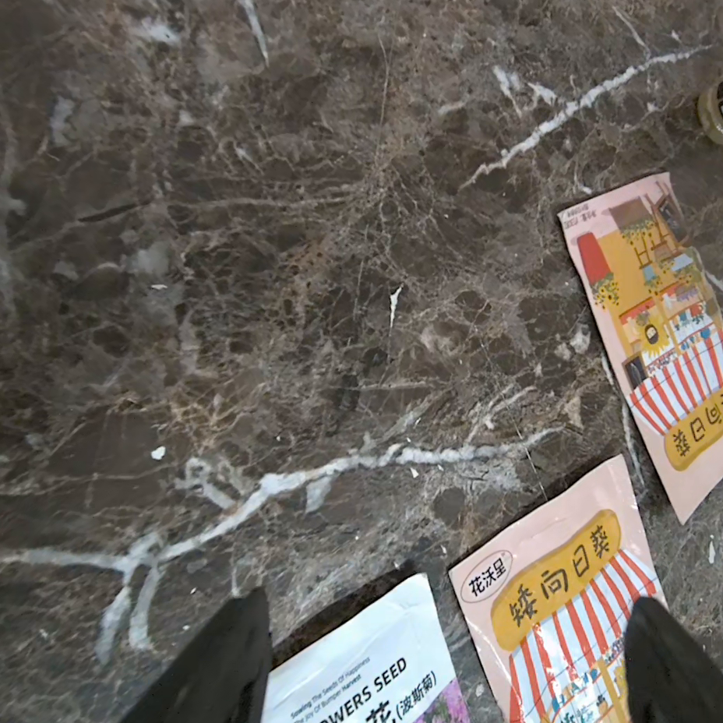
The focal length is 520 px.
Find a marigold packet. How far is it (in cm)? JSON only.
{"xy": [657, 315], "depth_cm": 30.9}
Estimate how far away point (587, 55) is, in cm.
31.9
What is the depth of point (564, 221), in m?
0.281
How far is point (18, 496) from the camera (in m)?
0.151
